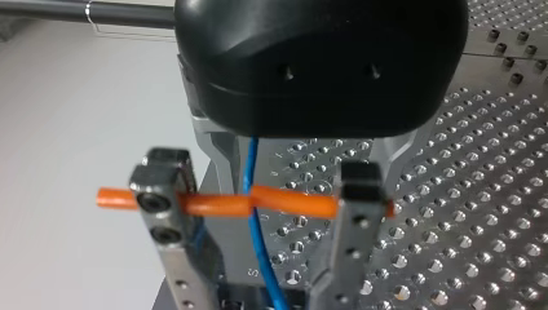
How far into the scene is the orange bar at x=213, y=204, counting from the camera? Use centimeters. 5.0
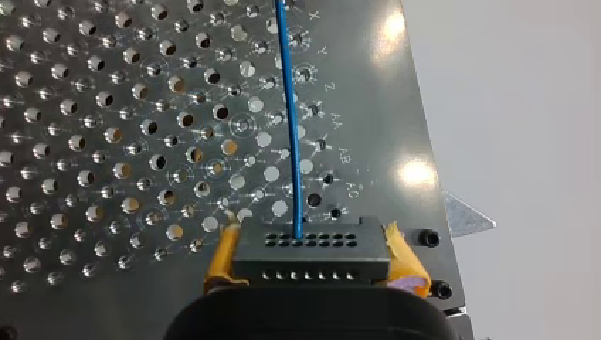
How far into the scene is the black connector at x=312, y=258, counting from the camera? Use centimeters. 10.8
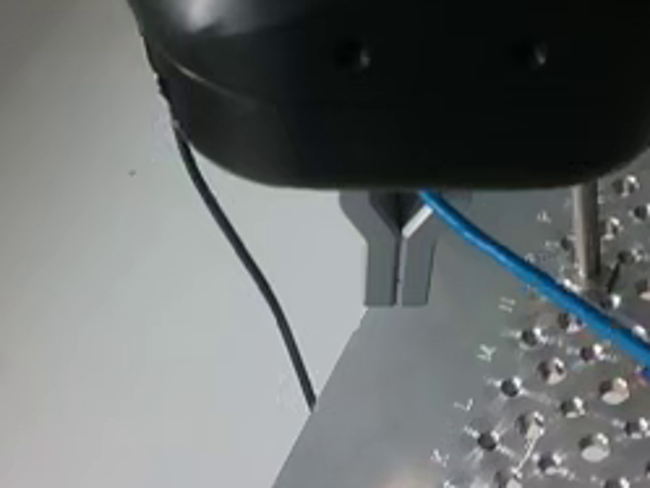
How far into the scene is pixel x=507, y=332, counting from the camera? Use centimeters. 27.4
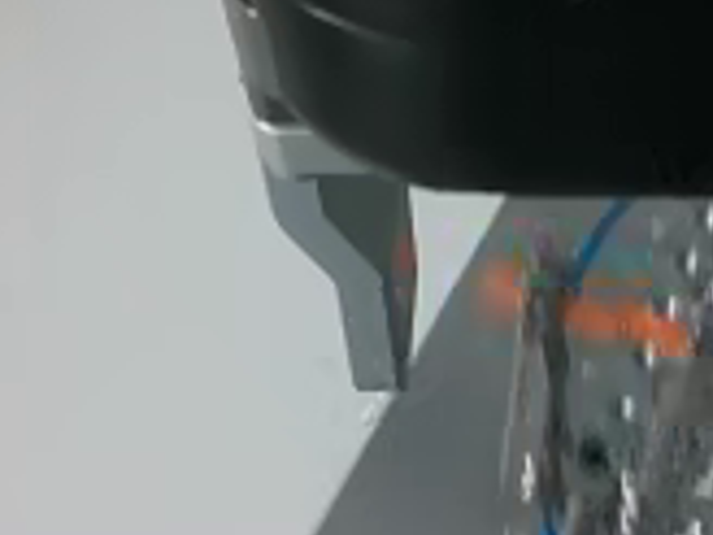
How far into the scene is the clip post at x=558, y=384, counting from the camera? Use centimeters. 21.4
